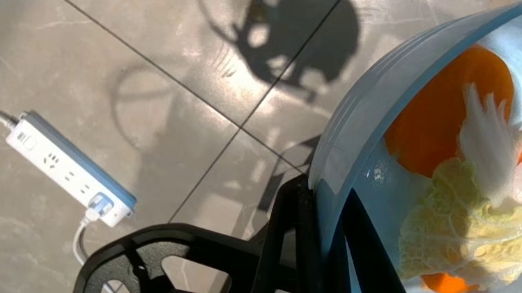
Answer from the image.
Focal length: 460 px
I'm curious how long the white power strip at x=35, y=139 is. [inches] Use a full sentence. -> End to end, the white power strip at x=35, y=139 spans about 8.3 in.
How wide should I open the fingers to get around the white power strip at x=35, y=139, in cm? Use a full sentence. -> For the white power strip at x=35, y=139, the width is 6.1 cm.
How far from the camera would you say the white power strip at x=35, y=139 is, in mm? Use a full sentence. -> The white power strip at x=35, y=139 lies at roughly 677 mm from the camera.
